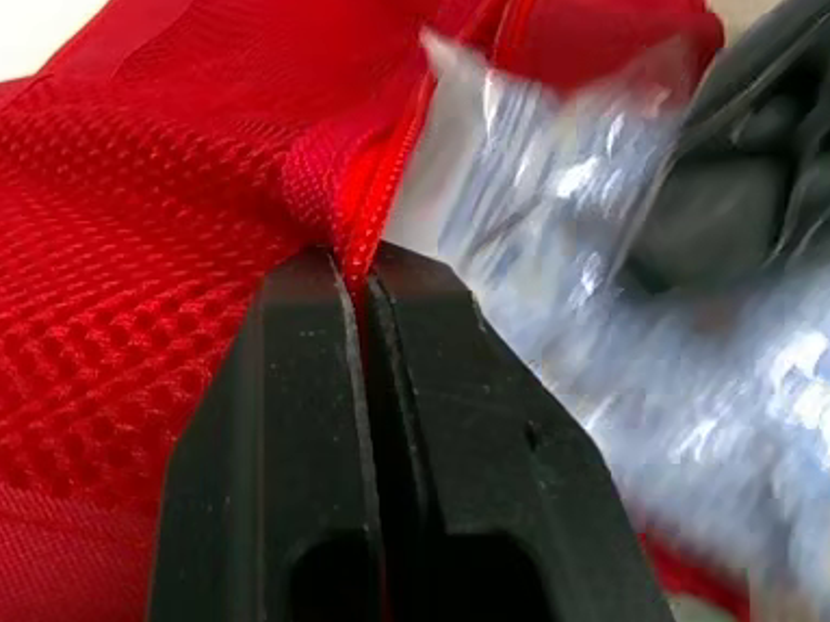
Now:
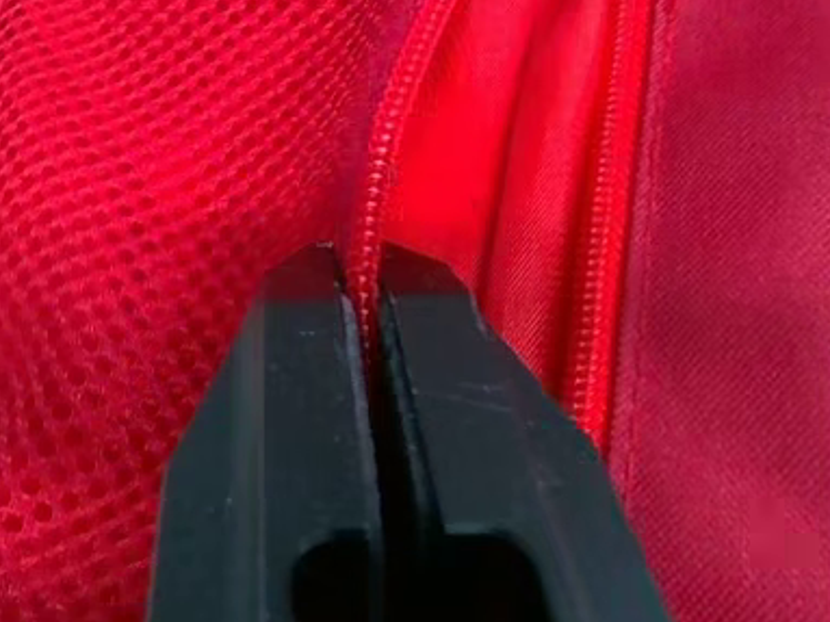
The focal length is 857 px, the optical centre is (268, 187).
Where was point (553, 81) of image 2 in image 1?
hidden
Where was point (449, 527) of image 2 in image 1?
on the gripper
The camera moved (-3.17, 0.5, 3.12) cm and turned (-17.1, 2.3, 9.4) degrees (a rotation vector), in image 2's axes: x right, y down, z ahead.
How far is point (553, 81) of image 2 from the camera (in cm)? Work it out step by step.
In image 1: hidden, so can't triangulate
Depth by eye ≈ 11.0 cm
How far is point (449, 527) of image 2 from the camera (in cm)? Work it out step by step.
In image 1: it moves with the camera, so can't triangulate
Depth by eye ≈ 5.7 cm
